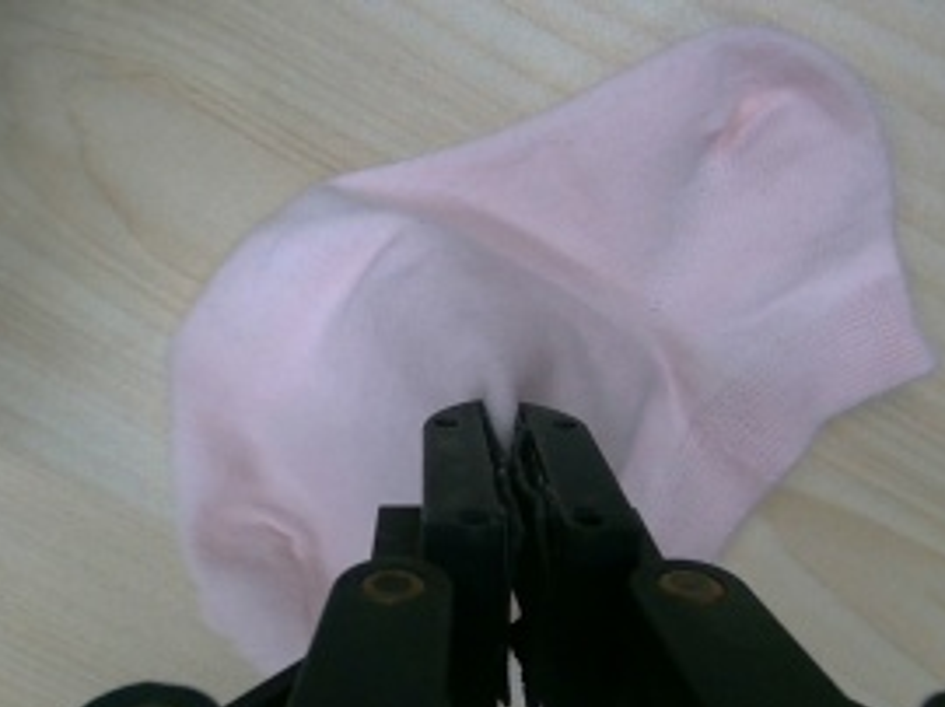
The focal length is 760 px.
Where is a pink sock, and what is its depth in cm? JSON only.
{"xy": [621, 267], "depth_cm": 14.3}
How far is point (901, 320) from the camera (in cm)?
14.3
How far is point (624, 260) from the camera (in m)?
0.143
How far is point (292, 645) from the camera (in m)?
0.163
